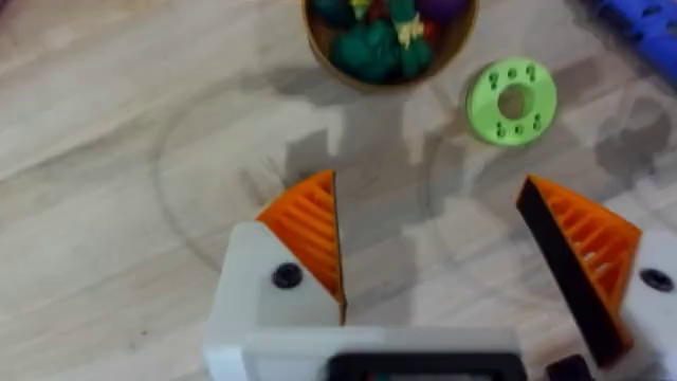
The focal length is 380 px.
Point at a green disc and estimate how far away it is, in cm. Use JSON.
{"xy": [518, 74], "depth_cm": 40.4}
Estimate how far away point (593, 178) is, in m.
0.43
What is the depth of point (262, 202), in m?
0.41
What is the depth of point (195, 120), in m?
0.40
